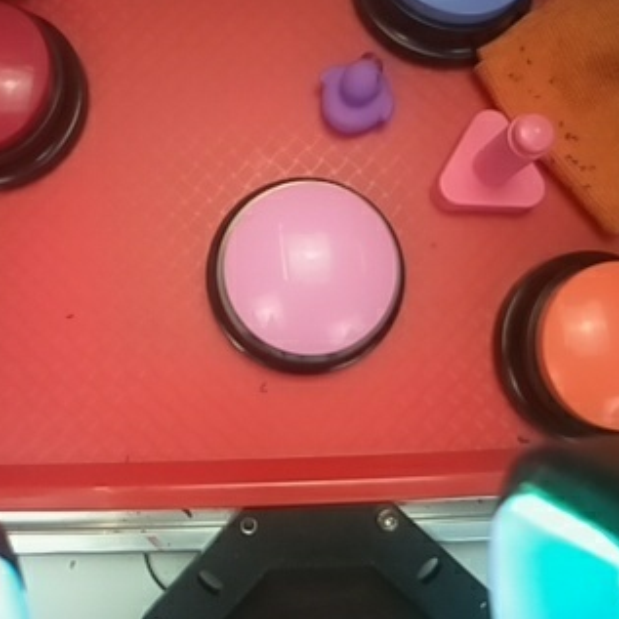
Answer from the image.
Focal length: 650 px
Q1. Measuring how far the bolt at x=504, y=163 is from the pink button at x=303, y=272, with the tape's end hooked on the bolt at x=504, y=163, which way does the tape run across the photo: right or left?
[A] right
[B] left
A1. [B]

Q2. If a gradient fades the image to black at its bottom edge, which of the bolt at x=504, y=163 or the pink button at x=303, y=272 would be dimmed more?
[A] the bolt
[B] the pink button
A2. [B]

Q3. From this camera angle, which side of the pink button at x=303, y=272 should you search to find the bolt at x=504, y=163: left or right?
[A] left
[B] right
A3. [B]

